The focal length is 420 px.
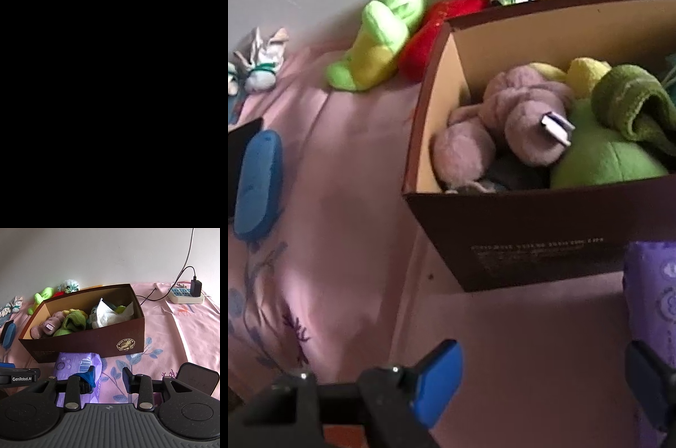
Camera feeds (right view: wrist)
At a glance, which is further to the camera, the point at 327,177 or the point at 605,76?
the point at 327,177

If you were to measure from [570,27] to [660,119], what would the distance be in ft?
0.49

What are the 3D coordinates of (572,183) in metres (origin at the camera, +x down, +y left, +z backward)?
(-0.024, -0.071, -0.241)

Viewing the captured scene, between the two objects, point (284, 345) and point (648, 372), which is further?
point (284, 345)

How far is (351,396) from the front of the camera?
0.311ft

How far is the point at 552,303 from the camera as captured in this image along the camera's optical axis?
271 mm

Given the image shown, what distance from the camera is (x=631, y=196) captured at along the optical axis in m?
0.18

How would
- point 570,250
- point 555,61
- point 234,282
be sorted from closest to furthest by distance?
point 570,250 → point 555,61 → point 234,282

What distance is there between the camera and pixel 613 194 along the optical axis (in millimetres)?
183

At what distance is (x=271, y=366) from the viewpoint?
0.42m

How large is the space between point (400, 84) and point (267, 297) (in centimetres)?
30.3

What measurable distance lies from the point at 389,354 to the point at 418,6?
46.4 cm

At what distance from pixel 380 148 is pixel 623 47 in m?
0.27

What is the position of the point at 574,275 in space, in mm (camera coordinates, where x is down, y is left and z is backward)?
(34, -81, -267)

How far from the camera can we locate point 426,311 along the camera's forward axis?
302 millimetres

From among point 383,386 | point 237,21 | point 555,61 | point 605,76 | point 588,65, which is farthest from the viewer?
point 237,21

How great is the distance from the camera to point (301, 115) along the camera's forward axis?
532mm

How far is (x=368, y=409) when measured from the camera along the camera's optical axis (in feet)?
0.27

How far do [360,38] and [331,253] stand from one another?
29.0 cm

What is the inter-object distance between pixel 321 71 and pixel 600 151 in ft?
1.61

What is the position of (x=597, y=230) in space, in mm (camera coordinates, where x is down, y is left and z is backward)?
(3, -76, -211)

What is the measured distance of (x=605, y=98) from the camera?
260mm

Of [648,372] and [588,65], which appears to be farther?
[588,65]
